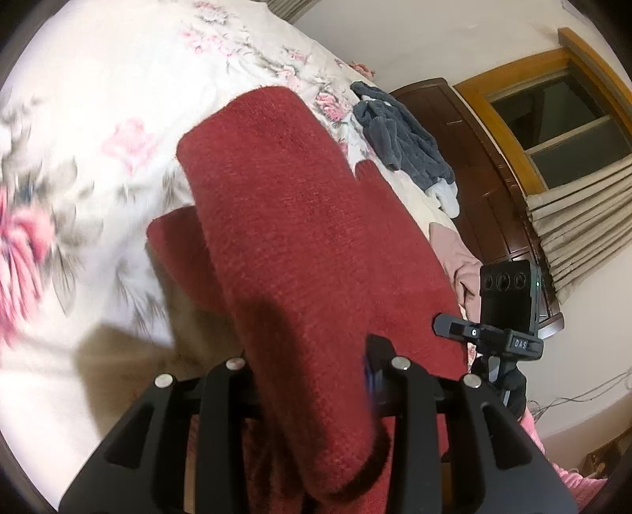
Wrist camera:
the dark blue garment at pixel (399, 134) depth - 0.781 m
the dark wooden headboard at pixel (474, 158) z-depth - 1.073 m
viewer distance to the spot at pixel (401, 156) - 0.756 m
est. distance the dark wooden headboard at pixel (474, 158) to the spot at pixel (454, 176) - 0.193 m
line length the spot at pixel (498, 172) to the dark blue garment at pixel (399, 134) - 0.734 m
closer to camera (the spot at pixel (444, 208) vs the spot at pixel (454, 176)) - the spot at pixel (444, 208)
depth of the spot at pixel (498, 172) - 1.000 m
